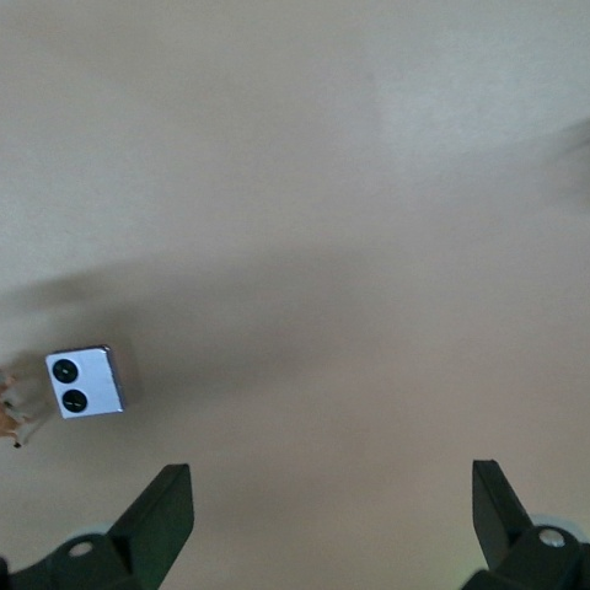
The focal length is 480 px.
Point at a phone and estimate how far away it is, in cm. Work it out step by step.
Pixel: (84, 375)
Opposite edges: (78, 349), (91, 414)
Span in the image = sqrt((91 - 78)**2 + (414 - 349)**2) = 66 px
Actual span ~ 8.4 cm
Distance from the camera = focal length * actual span / span in the image = 480 * 8.4 / 66 = 61.1 cm
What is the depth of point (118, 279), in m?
0.559
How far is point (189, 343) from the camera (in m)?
0.577
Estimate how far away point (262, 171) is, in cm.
53.2
